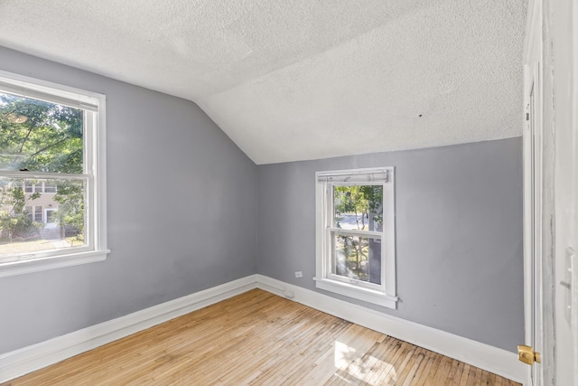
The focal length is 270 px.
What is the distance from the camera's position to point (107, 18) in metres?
1.65

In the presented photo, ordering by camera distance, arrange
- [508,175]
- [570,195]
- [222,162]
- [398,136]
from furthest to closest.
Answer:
[222,162] → [398,136] → [508,175] → [570,195]

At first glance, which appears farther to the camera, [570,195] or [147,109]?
[147,109]

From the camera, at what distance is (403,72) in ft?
6.27

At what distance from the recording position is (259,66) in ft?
7.22

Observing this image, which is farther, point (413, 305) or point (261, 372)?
point (413, 305)

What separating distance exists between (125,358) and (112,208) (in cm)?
128

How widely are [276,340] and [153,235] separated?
1.61m

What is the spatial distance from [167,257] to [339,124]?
7.39ft

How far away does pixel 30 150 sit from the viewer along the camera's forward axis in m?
2.15

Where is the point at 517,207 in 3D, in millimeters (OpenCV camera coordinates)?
(1672, 106, 1979)

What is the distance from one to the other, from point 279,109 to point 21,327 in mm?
2749

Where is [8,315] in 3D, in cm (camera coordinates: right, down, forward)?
(-207, 90, 200)

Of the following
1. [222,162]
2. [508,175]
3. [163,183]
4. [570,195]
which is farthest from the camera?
[222,162]

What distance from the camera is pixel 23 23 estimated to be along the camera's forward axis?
171 cm

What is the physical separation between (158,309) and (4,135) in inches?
77.5

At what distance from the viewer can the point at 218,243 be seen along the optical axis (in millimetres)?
3383

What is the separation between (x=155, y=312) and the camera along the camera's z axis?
9.09ft

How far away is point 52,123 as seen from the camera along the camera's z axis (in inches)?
88.9

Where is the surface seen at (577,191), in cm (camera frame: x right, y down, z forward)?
(38, 0, 36)

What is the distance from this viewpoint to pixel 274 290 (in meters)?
3.63

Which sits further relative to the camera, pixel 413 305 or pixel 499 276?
pixel 413 305

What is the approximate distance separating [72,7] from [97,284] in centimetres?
212
